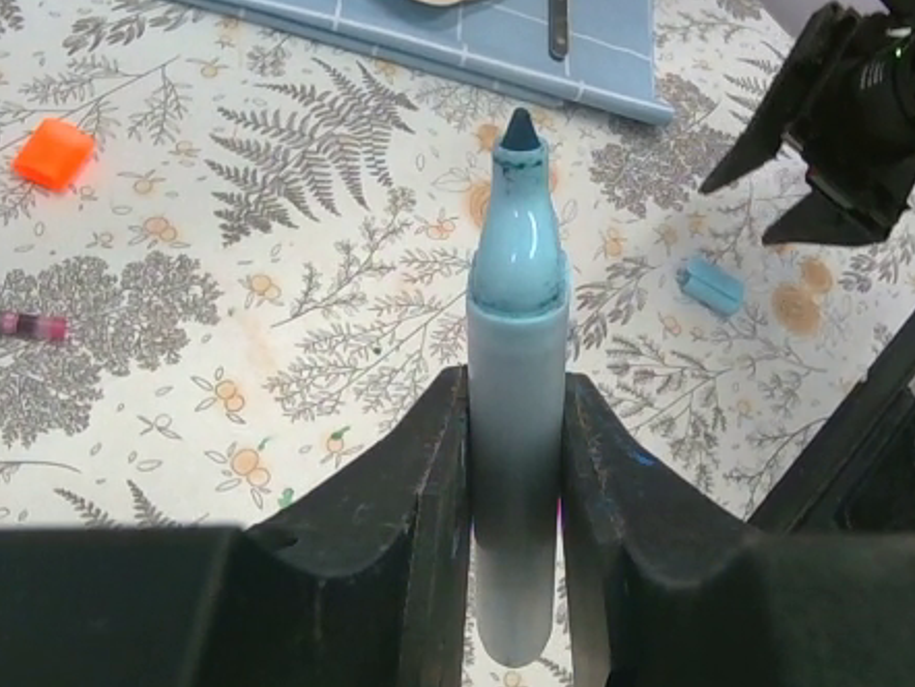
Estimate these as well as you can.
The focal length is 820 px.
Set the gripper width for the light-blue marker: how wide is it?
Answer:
1.4 cm
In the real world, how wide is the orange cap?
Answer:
2.7 cm
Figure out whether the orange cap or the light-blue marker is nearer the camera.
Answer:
the light-blue marker
